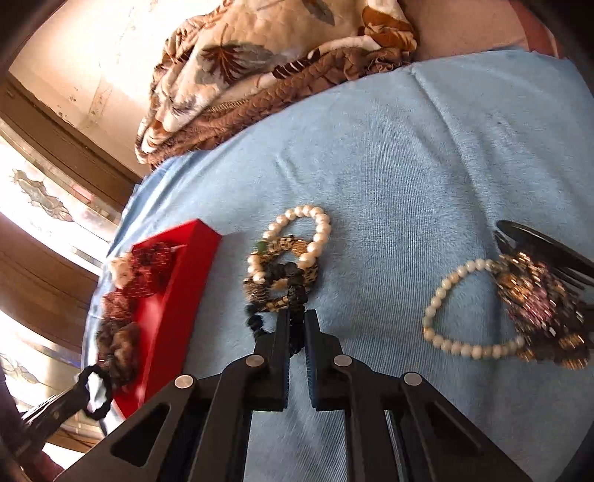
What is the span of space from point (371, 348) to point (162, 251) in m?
0.268

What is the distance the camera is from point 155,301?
251mm

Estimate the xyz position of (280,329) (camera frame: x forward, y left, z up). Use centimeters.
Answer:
(9.7, 0.6, -3.3)

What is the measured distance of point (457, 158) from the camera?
12.0 cm

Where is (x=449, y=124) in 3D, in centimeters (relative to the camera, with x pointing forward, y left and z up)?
(13.5, -13.2, 11.2)

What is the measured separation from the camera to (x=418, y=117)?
15.6 centimetres

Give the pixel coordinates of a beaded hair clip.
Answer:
(538, 304)

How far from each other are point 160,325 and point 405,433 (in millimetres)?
190

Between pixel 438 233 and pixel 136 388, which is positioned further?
pixel 136 388

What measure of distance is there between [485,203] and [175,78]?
1.894 feet

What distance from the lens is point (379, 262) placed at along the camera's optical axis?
0.421 feet

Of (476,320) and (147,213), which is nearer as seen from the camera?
(476,320)

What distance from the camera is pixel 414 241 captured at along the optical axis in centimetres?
12.0

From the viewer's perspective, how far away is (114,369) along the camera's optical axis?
7.41 inches

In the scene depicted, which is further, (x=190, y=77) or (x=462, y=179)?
(x=190, y=77)

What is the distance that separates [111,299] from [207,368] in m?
0.248

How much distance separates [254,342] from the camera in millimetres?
151

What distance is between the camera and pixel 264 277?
0.156 metres

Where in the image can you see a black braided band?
(256, 323)

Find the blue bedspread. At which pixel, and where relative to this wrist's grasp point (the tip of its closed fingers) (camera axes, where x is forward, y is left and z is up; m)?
(408, 167), offset (0.013, -0.084, 0.101)

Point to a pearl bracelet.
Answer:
(319,226)

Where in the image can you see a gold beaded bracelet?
(265, 298)
